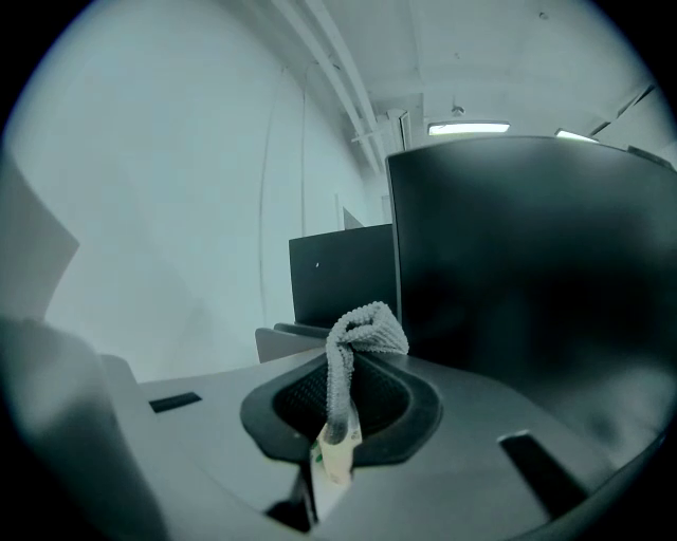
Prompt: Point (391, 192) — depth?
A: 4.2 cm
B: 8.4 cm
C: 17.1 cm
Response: B: 8.4 cm

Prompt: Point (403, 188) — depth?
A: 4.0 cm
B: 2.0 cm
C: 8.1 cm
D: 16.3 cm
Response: C: 8.1 cm

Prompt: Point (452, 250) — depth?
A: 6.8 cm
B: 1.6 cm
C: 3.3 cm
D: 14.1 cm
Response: A: 6.8 cm

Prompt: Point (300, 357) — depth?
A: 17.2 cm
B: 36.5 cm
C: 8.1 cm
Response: C: 8.1 cm

